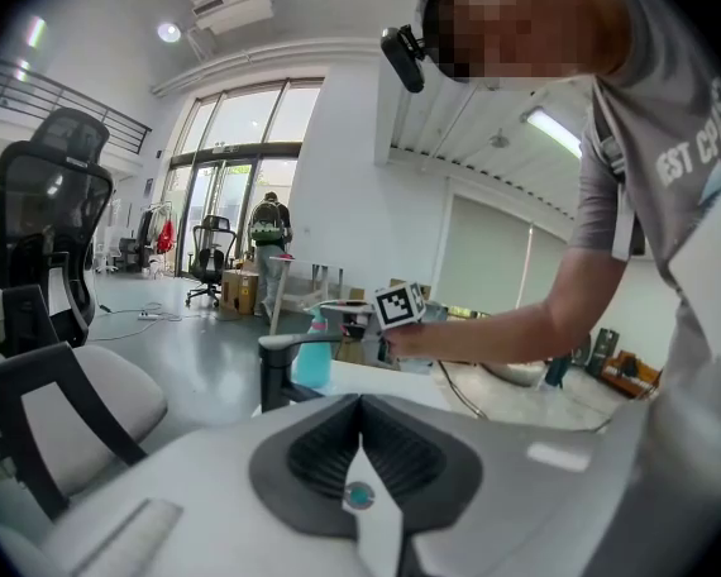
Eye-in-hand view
* **Euclidean the surface at (423, 257)–the surface at (402, 224):** 0.57 m.
* **direct distance the surface at (323, 319)–the surface at (257, 173):** 3.78 m.
* **the surface at (291, 304) depth from viewpoint:** 2.69 m.
* **the surface at (362, 476) depth (from camera):** 0.22 m.
* **distance camera to the surface at (352, 382):** 0.48 m.
* **closer: the surface at (323, 319) or the surface at (257, 173):** The surface at (323, 319).
* **the surface at (423, 257) depth:** 2.79 m.
* **range the surface at (352, 382) to the surface at (291, 304):** 2.42 m.
